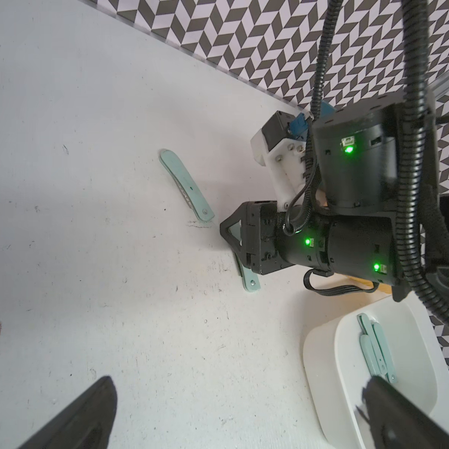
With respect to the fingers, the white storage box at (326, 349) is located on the right.
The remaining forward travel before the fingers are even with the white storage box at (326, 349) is 0.161 m.
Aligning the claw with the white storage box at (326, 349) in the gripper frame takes 0.119 m to the right and 0.165 m down.
